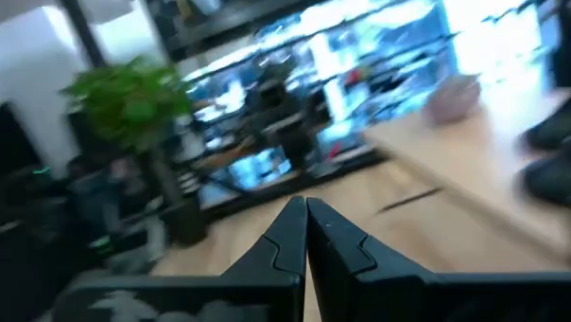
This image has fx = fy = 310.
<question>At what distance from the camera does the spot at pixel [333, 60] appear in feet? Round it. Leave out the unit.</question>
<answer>13</answer>
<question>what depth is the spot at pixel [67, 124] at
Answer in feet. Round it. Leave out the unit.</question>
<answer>10</answer>
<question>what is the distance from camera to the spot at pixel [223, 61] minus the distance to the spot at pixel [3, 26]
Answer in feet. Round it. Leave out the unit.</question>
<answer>4</answer>
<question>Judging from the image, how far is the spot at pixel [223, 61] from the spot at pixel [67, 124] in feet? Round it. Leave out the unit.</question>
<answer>6</answer>
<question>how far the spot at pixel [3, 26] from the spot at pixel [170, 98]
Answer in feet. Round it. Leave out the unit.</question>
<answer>11</answer>
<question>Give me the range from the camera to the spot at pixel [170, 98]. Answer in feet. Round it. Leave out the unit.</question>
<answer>2</answer>
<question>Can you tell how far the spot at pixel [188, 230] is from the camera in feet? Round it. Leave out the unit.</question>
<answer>2</answer>
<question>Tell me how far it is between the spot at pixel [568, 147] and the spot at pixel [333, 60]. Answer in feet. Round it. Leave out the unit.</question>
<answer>13</answer>
